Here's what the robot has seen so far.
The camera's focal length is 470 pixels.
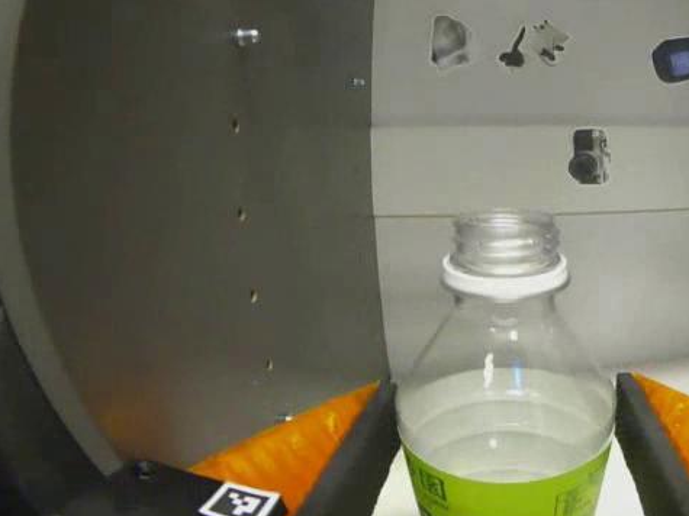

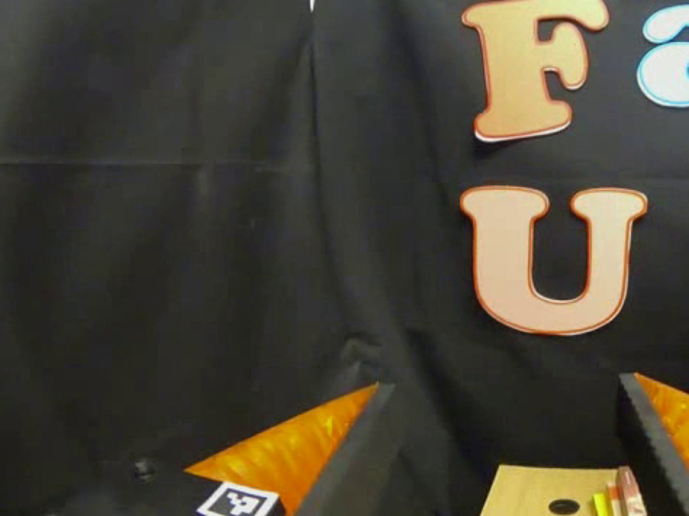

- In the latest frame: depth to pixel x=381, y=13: 0.887 m.
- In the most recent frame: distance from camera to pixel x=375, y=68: 0.903 m.
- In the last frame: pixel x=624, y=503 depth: 0.593 m.
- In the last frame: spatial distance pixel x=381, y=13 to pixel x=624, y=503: 1.207 m.
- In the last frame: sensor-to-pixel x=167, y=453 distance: 0.563 m.
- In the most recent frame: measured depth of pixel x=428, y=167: 0.885 m.
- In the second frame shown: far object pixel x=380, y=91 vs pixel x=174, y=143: Pixel x=380, y=91.
